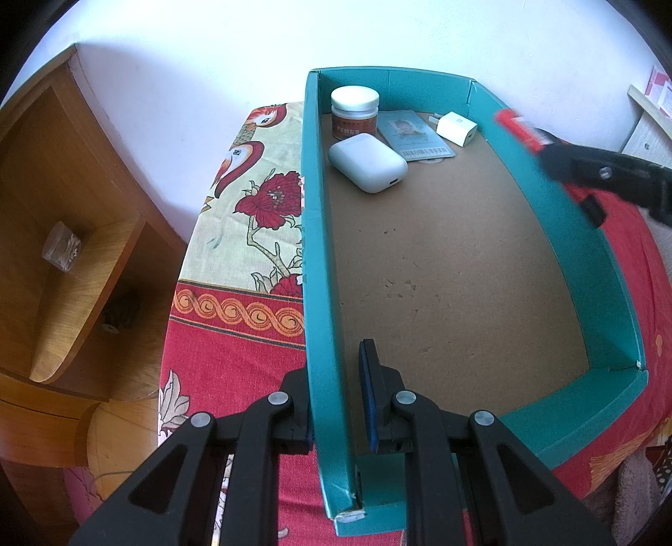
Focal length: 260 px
Prompt: At what distance from the camera does pixel (506,224) appear?
Response: roughly 17.8 cm

Prompt: At what distance from the camera does pixel (421,297) appear?
Response: roughly 15.4 cm

Prompt: At what distance from the camera does pixel (208,420) appear?
Response: roughly 6.8 cm

Prompt: At what distance from the camera does pixel (380,70) appear?
Response: roughly 20.6 cm

Prompt: At what distance from the camera does pixel (175,155) appear?
Response: roughly 38.0 cm

Prompt: At what distance from the camera does pixel (506,340) appear?
Response: roughly 13.9 cm

